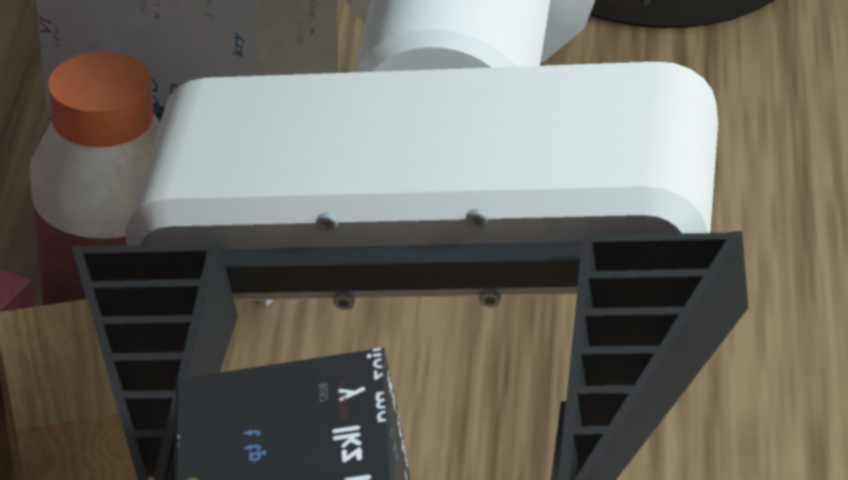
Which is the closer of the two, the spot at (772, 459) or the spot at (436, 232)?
spot at (436, 232)
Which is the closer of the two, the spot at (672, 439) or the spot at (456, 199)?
spot at (456, 199)
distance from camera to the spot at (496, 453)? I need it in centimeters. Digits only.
77.0
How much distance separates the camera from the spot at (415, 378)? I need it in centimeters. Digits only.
79.6
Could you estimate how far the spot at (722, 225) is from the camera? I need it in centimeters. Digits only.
85.8
